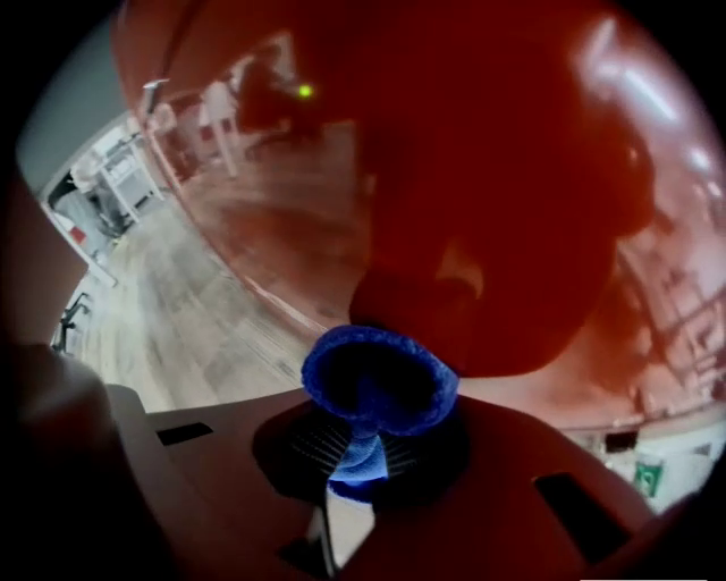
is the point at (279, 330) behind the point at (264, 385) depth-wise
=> yes
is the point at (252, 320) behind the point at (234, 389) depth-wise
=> yes
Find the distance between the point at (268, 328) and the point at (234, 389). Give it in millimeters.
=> 135 millimetres
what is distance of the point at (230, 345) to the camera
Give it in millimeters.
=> 289 millimetres
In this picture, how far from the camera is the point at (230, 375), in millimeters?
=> 258 millimetres
